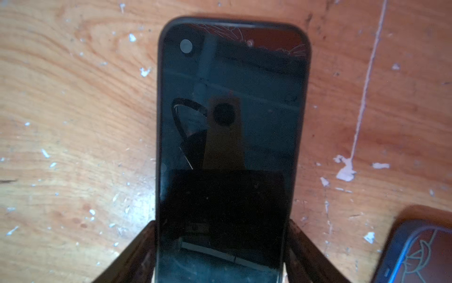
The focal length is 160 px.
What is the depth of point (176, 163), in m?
0.089
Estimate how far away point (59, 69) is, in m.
0.089
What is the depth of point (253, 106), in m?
0.087
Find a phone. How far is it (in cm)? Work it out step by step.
Location: (233, 75)
Endpoints: (157, 149), (298, 153)
Span in the image = sqrt((298 - 157)**2 + (153 - 149)**2) = 141 px
Real span ~ 8.0 cm
Distance from the camera = focal length * real span / span in the image = 160 * 8.0 / 141 = 9.1 cm
